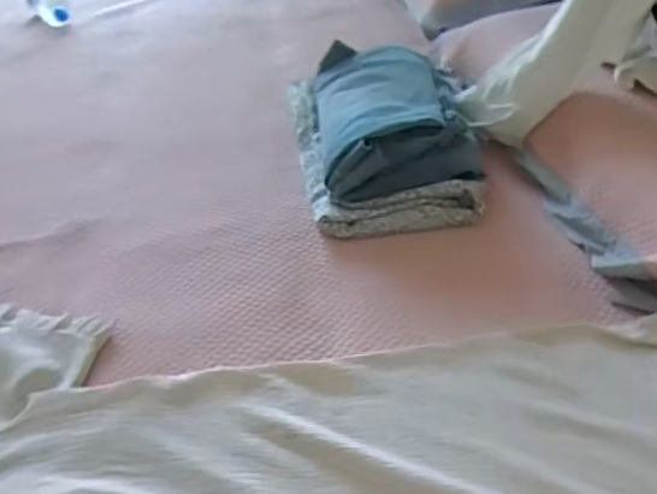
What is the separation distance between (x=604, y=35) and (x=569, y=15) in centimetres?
5.4

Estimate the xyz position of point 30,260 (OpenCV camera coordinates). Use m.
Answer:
(-0.339, 0.016, 0.772)

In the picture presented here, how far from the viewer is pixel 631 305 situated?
0.658m

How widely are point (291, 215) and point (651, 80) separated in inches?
17.44

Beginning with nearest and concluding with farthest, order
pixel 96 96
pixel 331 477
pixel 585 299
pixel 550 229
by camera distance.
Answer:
pixel 331 477
pixel 585 299
pixel 550 229
pixel 96 96

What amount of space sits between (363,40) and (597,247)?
24.86 inches

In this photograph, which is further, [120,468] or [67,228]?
[67,228]

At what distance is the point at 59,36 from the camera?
4.346 ft

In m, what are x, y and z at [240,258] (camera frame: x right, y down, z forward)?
(-0.099, 0.013, 0.756)

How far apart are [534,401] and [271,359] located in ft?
0.785

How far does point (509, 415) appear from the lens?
1.866 ft

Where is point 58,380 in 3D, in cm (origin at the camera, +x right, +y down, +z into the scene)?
(-24.7, 12.2, 61.9)

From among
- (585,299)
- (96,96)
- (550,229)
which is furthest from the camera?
(96,96)

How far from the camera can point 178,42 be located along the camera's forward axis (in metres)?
1.252

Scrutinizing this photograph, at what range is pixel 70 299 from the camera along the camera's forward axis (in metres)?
0.724

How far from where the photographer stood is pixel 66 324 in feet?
2.250

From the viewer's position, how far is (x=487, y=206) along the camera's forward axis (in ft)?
2.572

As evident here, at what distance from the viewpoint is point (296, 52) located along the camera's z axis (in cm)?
116.2

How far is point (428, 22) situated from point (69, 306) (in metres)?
0.733

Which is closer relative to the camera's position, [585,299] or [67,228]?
[585,299]

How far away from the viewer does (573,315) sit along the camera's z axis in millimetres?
665

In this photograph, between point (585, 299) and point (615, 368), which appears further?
point (585, 299)

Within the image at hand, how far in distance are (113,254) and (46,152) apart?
0.324 metres
